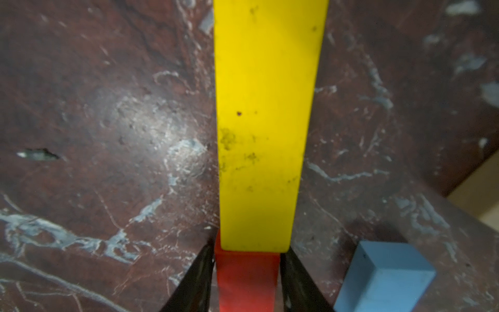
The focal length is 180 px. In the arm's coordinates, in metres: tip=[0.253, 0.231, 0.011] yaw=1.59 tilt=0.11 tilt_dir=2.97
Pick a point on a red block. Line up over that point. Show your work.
Red block: pixel (247, 283)
Spot straight below the gripper: (246, 253)
Error right in the image ≈ 0.000 m
Error up in the image ≈ -0.003 m
Image right, in the arm's axes = (cos(yaw), sin(yaw)) = (cos(1.59), sin(1.59)) = (-0.019, 1.000)
Image up, in the arm's axes = (-sin(yaw), cos(yaw)) = (-1.000, -0.019)
Move = error right · image right + error up · image up = 0.000 · (-0.019, 1.000) + (-0.003) · (-1.000, -0.019) = (0.003, 0.000) m
Goal = tip + move = (0.253, 0.231) + (0.003, 0.000) = (0.256, 0.231) m
Distance to move = √(0.003² + 0.000²) = 0.003 m
Lined up to begin with (within 0.02 m)? 0.003 < 0.02, so yes
